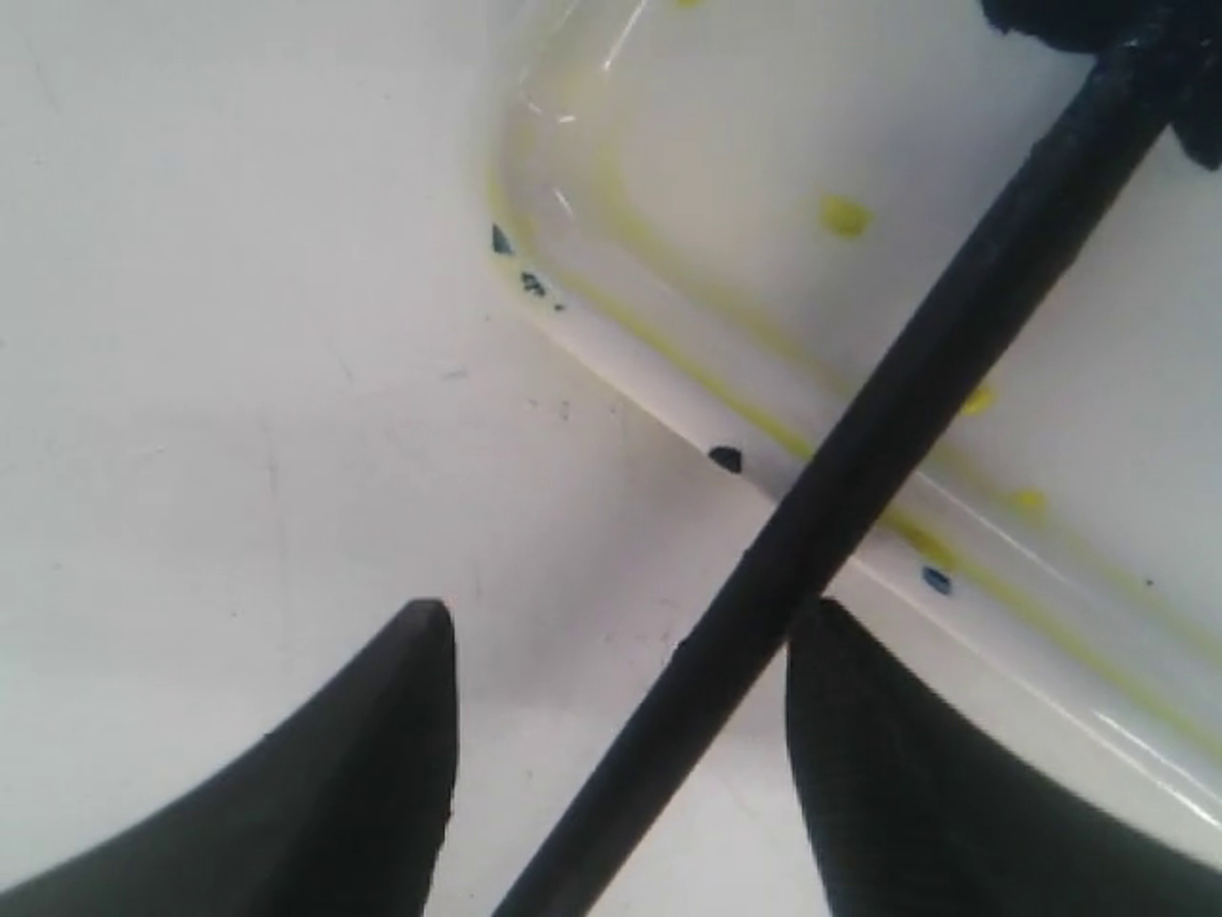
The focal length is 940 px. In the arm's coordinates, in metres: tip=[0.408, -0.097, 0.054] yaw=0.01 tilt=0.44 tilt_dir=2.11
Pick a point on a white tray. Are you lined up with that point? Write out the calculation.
White tray: pixel (690, 151)
Where the gripper would land: (665, 616)
Error right in the image ~ 0.004 m
Error up in the image ~ 0.076 m
Image right, in the arm's axes = (cos(yaw), sin(yaw)) = (cos(0.01), sin(0.01)) = (1.000, 0.010)
Image up, in the arm's axes = (-sin(yaw), cos(yaw)) = (-0.010, 1.000)
Move = error right * image right + error up * image up = 0.004 * (1.000, 0.010) + 0.076 * (-0.010, 1.000) = (0.003, 0.076) m
New position = tip + move = (0.408, -0.097) + (0.003, 0.076) = (0.411, -0.021) m
Length of the move = sqrt(0.003**2 + 0.076**2) = 0.076 m
Lined up (within 0.02 m)? 0.076 >= 0.02, so no
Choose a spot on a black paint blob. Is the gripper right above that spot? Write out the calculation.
Black paint blob: pixel (1083, 27)
Where the gripper would land: (665, 616)
Error right in the image ~ 0.062 m
Error up in the image ~ 0.090 m
Image right, in the arm's axes = (cos(yaw), sin(yaw)) = (cos(0.01), sin(0.01)) = (1.000, 0.010)
Image up, in the arm's axes = (-sin(yaw), cos(yaw)) = (-0.010, 1.000)
Move = error right * image right + error up * image up = 0.062 * (1.000, 0.010) + 0.090 * (-0.010, 1.000) = (0.061, 0.091) m
New position = tip + move = (0.408, -0.097) + (0.061, 0.091) = (0.469, -0.006) m
Length of the move = sqrt(0.061**2 + 0.091**2) = 0.110 m
Lined up (within 0.02 m)? 0.110 >= 0.02, so no
